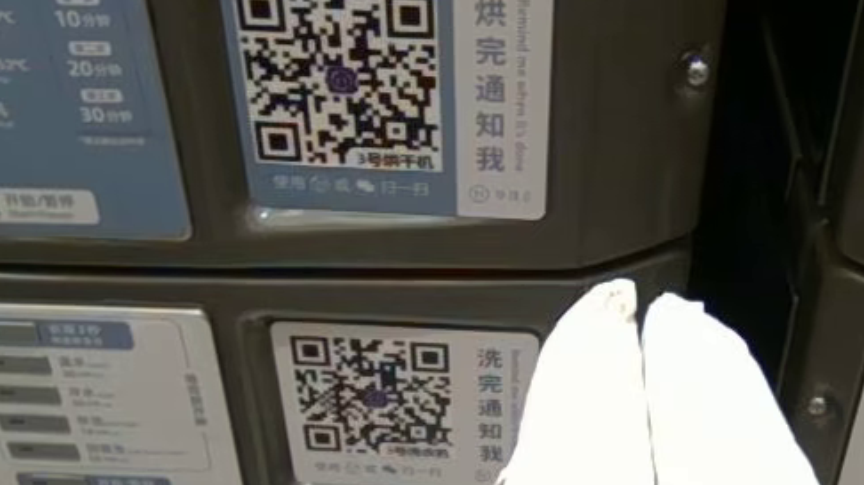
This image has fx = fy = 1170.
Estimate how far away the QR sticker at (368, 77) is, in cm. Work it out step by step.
True span ≈ 6.1 cm
Opposite edges: (244, 77), (441, 77)
Span in pixels = 441 - 244 = 197 px
Depth = focal length · true span / span in pixels = 1170 · 6.1 / 197 = 36.2 cm
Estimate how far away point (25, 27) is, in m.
0.347
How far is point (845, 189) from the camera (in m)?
0.406
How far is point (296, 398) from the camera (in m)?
0.452
